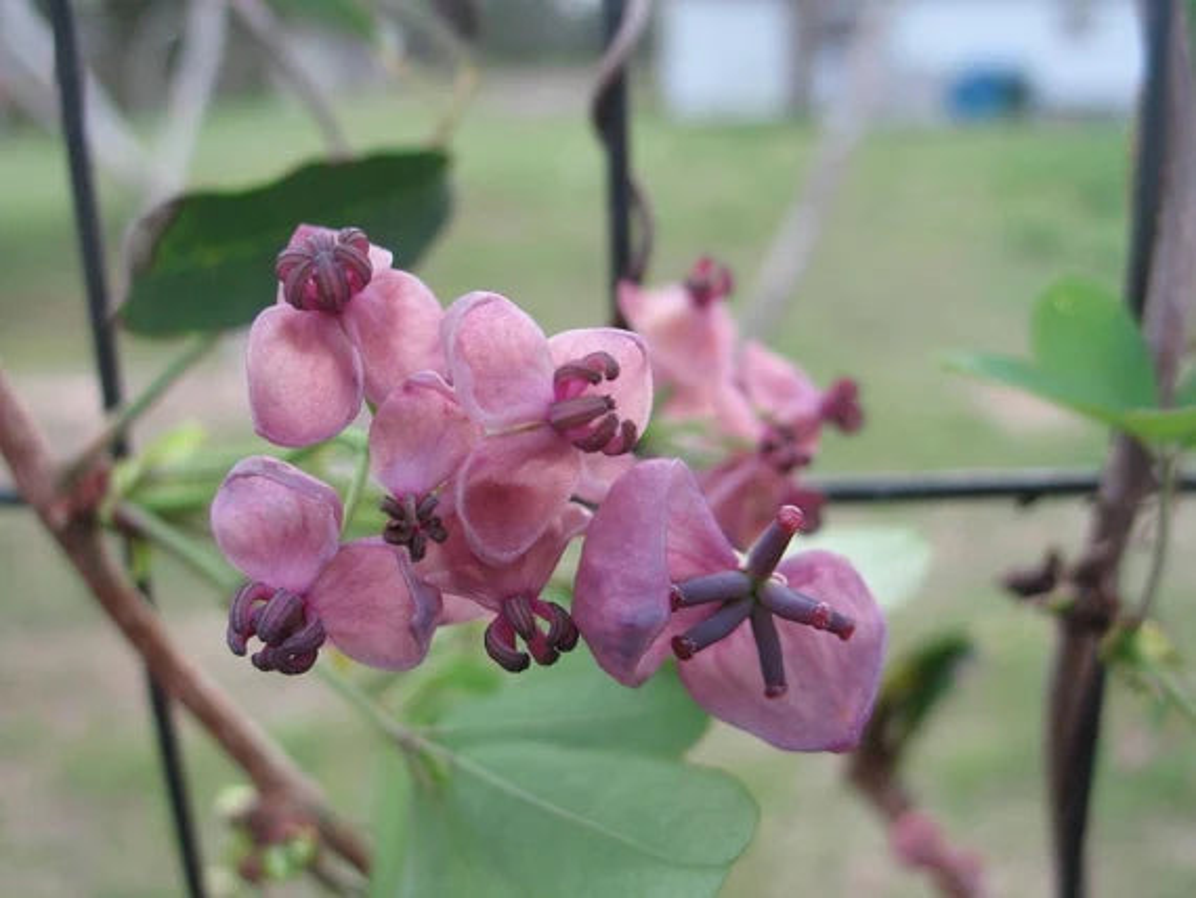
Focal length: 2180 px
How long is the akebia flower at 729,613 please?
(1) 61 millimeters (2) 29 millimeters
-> 2
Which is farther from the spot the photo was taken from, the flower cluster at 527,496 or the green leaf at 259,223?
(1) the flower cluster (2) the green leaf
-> 2
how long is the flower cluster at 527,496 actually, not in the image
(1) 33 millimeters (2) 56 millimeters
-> 2
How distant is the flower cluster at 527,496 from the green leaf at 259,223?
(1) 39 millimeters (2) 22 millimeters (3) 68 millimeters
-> 3
